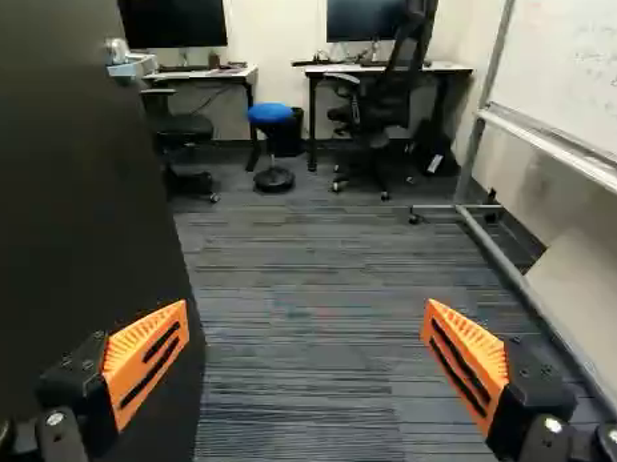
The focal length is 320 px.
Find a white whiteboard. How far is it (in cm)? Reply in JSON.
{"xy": [607, 60], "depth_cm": 93.4}
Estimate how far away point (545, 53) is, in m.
1.208
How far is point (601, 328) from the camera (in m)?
1.067
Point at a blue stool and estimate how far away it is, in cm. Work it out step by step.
Pixel: (275, 117)
Endpoints: (271, 103), (280, 192)
Size in pixels = sqrt((280 - 271)^2 + (192 - 103)^2) = 89 px
Physical size: about 63.8 cm
Distance = focal length * physical size / size in pixels = 320 * 63.8 / 89 = 229.4 cm
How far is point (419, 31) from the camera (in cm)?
184.7
